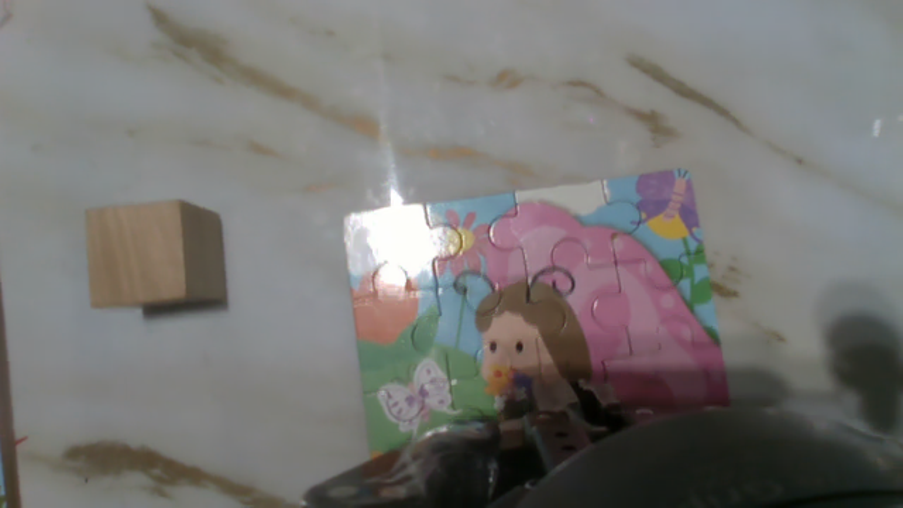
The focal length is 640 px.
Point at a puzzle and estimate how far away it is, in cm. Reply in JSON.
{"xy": [531, 291], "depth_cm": 21.5}
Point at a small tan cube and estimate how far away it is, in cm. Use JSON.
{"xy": [155, 240], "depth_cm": 19.0}
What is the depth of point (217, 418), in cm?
21.4
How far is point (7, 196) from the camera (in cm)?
22.1
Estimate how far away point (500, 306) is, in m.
0.21
